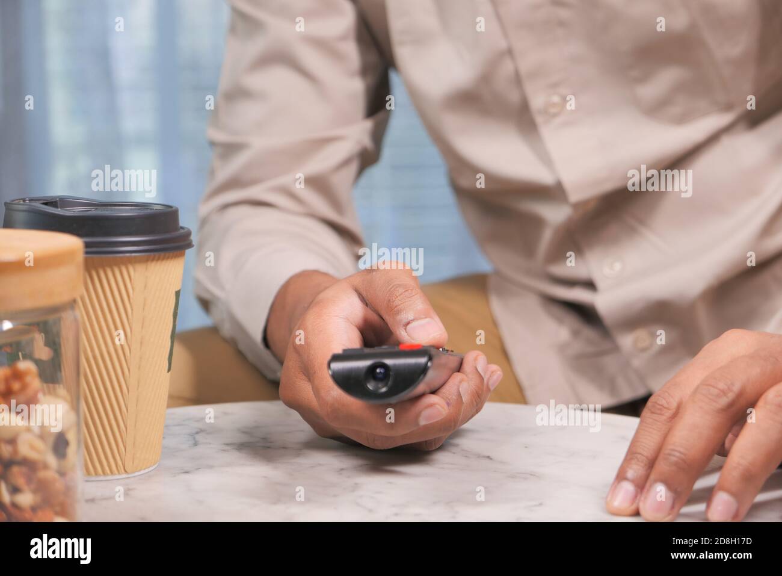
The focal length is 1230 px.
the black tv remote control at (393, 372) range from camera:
603 mm.
